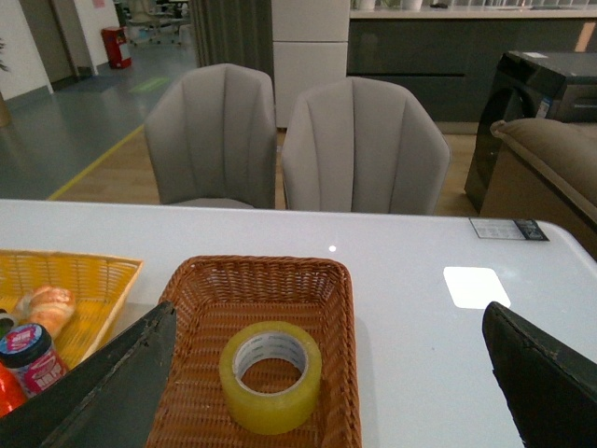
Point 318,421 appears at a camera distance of 406 mm.
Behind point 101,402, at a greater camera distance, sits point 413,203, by 975 mm.
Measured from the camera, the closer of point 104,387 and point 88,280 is point 104,387.
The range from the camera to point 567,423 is 72 mm.
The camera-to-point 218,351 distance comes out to 484 mm.
